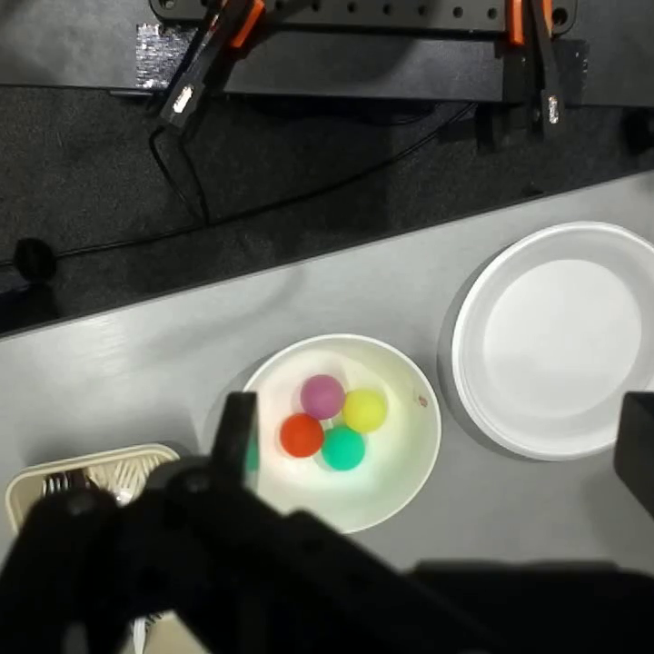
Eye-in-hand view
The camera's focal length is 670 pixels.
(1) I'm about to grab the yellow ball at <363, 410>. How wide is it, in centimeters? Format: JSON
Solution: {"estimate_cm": 3.9}
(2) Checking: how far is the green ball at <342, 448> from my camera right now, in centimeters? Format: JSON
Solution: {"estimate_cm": 60.3}
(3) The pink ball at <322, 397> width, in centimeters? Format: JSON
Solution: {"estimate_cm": 4.1}
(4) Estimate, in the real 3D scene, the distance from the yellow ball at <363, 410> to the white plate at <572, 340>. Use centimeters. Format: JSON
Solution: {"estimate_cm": 21.7}
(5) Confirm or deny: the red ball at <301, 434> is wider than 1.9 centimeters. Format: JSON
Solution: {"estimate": true}
